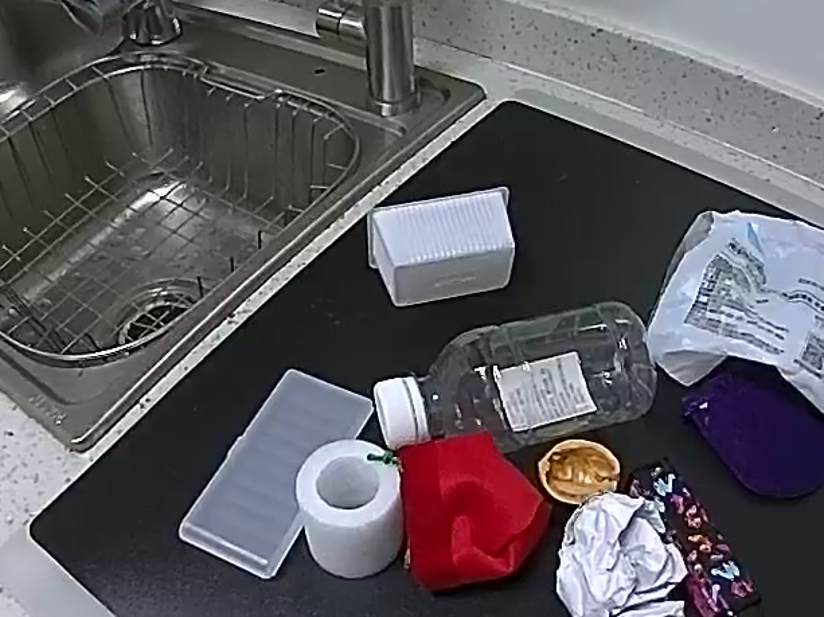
Which horizontal direction does the small orange shell take toward the purple pouch at pixel (762,438) in this image, right or left?
A. left B. right
B
To place the crumpled white paper ball at the white box at pixel (442,246), which direction across the image would it travel, left or right?
A. right B. left
B
If a person carried the white printed plastic bag at pixel (796,324) to the steel sink at pixel (97,190), would they be moving it farther from the camera or closer to the camera?
A. closer B. farther
B
Choose right or left: which side of the crumpled white paper ball is the red pouch at pixel (467,512) on in the image?
A. right B. left
B
